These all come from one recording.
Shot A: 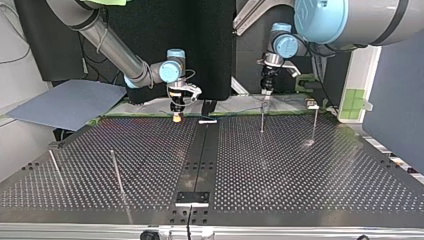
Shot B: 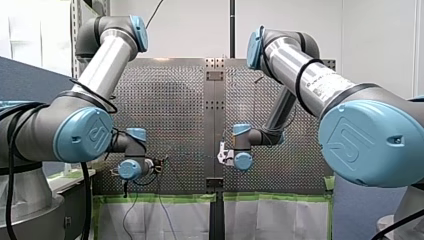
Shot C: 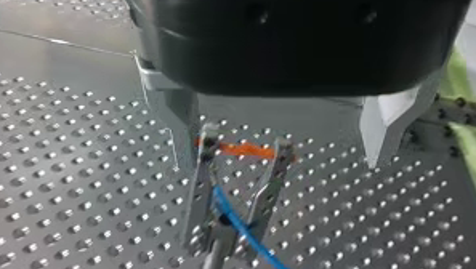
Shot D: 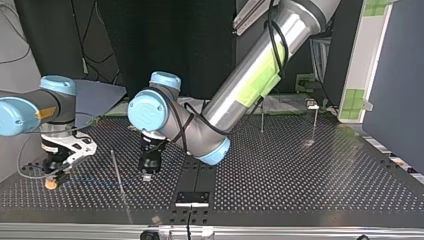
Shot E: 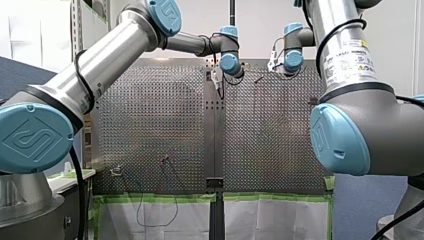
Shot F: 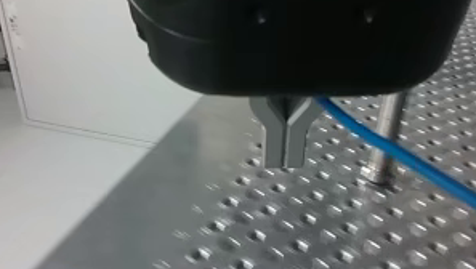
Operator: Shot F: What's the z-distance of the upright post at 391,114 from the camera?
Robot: 24.5 cm.
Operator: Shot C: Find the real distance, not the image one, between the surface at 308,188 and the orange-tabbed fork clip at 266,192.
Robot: 22.1 cm.
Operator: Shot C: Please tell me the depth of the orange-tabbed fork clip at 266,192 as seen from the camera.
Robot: 17.7 cm.
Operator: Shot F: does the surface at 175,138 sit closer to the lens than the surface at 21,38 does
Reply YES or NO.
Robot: YES.
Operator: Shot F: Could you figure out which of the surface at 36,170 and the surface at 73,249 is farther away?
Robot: The surface at 36,170.
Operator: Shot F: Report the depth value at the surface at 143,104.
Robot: 149.5 cm.
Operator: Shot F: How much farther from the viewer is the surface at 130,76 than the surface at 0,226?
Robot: 22.5 cm.
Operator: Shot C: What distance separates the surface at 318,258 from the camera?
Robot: 33.9 cm.
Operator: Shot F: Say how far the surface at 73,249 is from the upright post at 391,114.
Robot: 16.5 cm.
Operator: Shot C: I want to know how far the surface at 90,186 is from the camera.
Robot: 35.4 cm.
